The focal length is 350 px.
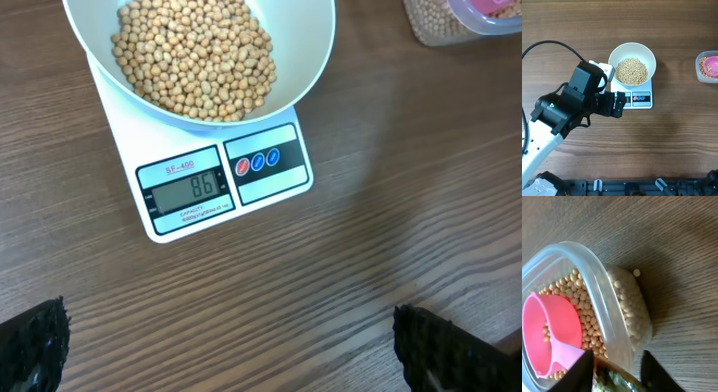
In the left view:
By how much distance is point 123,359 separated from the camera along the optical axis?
266 mm

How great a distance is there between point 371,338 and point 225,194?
0.20 meters

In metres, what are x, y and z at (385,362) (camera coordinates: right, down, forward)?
(0.119, 0.159, 0.343)

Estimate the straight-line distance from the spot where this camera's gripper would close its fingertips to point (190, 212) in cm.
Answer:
19.3

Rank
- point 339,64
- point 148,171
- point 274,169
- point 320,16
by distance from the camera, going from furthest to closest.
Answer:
point 339,64 → point 274,169 → point 148,171 → point 320,16

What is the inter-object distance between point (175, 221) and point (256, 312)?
0.11 meters

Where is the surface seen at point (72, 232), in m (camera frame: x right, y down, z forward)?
(-0.145, 0.028, 0.261)

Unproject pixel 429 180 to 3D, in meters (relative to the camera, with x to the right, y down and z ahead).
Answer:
(0.177, -0.015, 0.382)

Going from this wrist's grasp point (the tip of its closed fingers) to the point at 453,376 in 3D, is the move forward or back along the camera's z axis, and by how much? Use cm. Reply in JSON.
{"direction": "back", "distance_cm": 1.7}

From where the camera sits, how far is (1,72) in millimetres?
255

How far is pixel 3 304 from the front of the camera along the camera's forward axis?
24.2 centimetres

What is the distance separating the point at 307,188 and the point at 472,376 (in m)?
0.25

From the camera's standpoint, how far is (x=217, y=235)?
0.30 m

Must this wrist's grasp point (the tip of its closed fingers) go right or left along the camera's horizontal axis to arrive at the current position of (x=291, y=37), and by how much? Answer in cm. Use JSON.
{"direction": "right", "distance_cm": 3.0}

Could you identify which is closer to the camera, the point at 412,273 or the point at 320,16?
the point at 320,16

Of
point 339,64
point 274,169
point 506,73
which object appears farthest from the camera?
point 506,73

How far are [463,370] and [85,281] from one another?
259 millimetres

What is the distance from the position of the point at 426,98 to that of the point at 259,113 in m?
0.23

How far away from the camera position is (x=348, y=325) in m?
0.33

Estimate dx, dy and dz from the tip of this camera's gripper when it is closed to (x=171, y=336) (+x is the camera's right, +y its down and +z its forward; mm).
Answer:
(-66, 79, 184)

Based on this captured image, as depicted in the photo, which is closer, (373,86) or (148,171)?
(148,171)

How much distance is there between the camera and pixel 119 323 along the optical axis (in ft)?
0.88

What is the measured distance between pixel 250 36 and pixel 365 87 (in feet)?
0.47

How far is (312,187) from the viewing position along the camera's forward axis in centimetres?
33.5

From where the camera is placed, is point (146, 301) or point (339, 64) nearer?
point (146, 301)

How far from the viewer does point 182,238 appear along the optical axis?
290 mm

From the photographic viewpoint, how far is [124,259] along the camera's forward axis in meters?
0.27
